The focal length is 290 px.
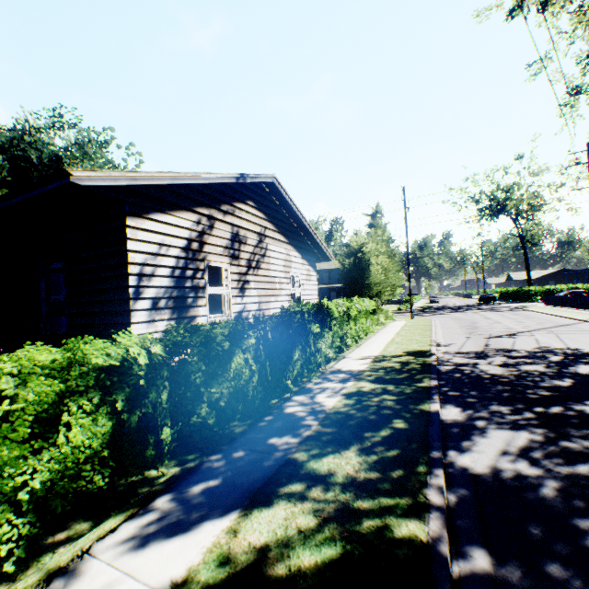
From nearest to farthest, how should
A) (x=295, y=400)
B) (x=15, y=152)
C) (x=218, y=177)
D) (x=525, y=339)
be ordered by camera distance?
(x=295, y=400) → (x=218, y=177) → (x=525, y=339) → (x=15, y=152)

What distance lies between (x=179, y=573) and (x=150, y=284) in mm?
4762

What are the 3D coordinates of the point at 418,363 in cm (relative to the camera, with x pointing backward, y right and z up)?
(-978, 411, -231)

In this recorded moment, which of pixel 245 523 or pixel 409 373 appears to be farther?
pixel 409 373

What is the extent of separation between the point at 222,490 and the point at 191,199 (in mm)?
6180

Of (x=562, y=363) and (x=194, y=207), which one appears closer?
(x=194, y=207)

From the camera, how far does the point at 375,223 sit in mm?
74750

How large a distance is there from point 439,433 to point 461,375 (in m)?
4.34

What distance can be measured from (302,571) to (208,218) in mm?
7210

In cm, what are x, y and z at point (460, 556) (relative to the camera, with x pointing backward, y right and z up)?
(-276, 156, -245)

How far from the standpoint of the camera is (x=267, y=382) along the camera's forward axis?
7.05m

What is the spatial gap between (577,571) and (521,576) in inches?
19.7

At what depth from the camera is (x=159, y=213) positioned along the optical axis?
6352 millimetres

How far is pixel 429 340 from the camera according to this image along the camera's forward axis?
1452cm

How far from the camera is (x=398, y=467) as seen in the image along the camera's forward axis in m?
4.01

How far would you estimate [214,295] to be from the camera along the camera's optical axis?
17375 mm

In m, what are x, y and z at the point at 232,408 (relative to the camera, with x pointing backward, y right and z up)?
(-5.66, -1.19, -2.18)

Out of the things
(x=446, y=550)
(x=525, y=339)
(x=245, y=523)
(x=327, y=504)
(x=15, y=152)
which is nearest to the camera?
(x=446, y=550)

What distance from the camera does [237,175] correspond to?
804 centimetres

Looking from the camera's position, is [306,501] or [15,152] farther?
[15,152]

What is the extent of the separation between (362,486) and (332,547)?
0.99 m

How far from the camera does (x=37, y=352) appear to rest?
127 inches

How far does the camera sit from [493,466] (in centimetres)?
412
